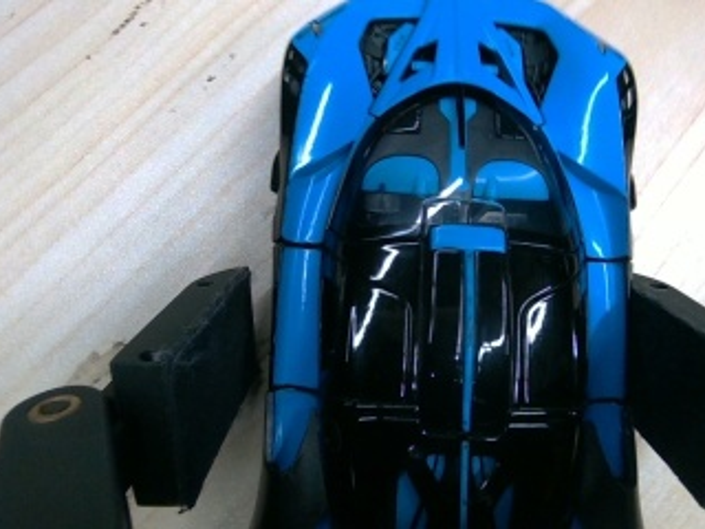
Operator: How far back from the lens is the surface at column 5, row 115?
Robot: Around 11.9 centimetres.
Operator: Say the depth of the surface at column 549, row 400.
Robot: Around 6.5 centimetres.
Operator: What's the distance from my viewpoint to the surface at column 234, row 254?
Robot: Around 11.1 centimetres.
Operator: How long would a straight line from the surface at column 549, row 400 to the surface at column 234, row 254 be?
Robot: Around 7.4 centimetres.
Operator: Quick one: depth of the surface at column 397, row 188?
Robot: Around 8.3 centimetres.
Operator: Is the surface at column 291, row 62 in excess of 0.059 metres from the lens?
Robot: Yep.
